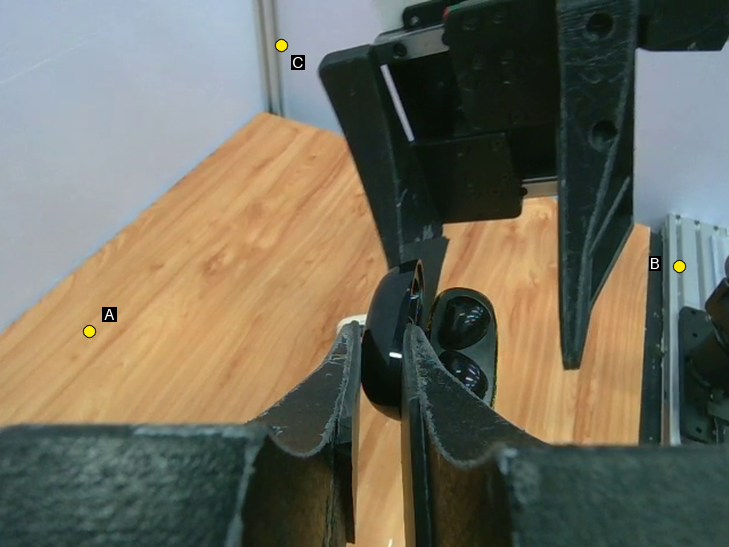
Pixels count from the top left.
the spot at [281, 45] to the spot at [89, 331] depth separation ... 29 cm
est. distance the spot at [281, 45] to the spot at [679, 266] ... 74 cm
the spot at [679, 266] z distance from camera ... 70 cm
